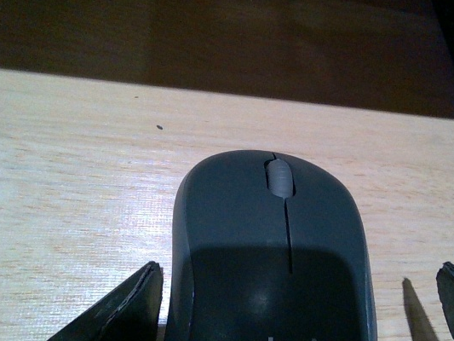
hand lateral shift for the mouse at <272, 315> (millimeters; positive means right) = -7
